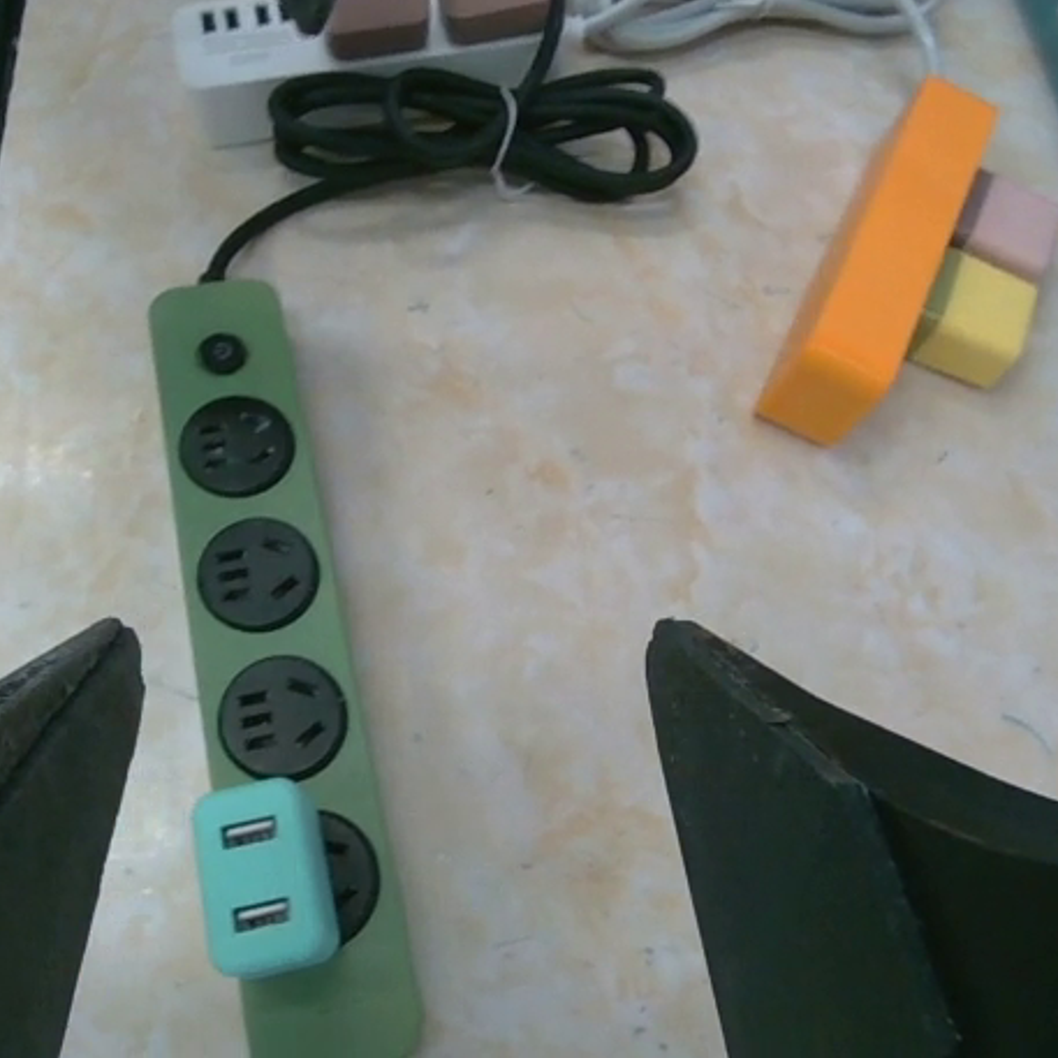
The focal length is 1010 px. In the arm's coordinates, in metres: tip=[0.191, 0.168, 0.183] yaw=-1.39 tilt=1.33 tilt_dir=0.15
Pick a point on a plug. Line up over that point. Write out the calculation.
Plug: at (258, 829)
Where the gripper would land: (352, 815)
Gap right in the image: about -0.023 m
Gap up in the image: about -0.011 m
Image right, in the arm's axes = (cos(yaw), sin(yaw)) = (cos(-1.39), sin(-1.39)) = (0.180, -0.984)
Image up, in the arm's axes = (-sin(yaw), cos(yaw)) = (0.984, 0.180)
Move = gap right * image right + gap up * image up = -0.023 * (0.180, -0.984) + (-0.011) * (0.984, 0.180) = (-0.015, 0.021) m
Goal = tip + move = (0.191, 0.168) + (-0.015, 0.021) = (0.176, 0.189) m
Length of the move = sqrt((-0.015)^2 + 0.021^2) = 0.026 m
Lined up to begin with (within 0.02 m)? 0.026 >= 0.02, so no
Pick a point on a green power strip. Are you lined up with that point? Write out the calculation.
Green power strip: at (327, 1012)
Where the gripper would land: (352, 815)
Gap right in the image: about -0.005 m
Gap up in the image: about -0.049 m
Image right, in the arm's axes = (cos(yaw), sin(yaw)) = (cos(-1.39), sin(-1.39)) = (0.180, -0.984)
Image up, in the arm's axes = (-sin(yaw), cos(yaw)) = (0.984, 0.180)
Move = gap right * image right + gap up * image up = -0.005 * (0.180, -0.984) + (-0.049) * (0.984, 0.180) = (-0.049, -0.004) m
Goal = tip + move = (0.191, 0.168) + (-0.049, -0.004) = (0.142, 0.164) m
Length of the move = sqrt((-0.049)^2 + (-0.004)^2) = 0.049 m
Lined up (within 0.02 m)? 0.049 >= 0.02, so no
